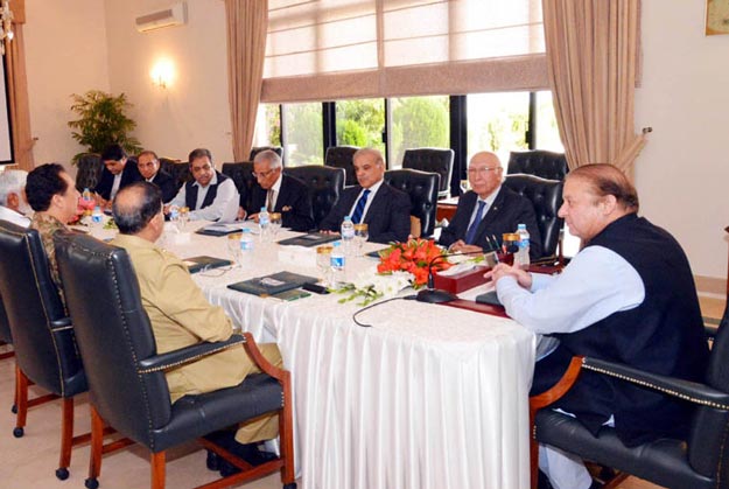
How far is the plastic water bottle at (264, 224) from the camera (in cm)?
430.1
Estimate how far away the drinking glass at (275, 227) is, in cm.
430.1
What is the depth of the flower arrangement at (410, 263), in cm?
305.7
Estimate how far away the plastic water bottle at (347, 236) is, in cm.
379.1
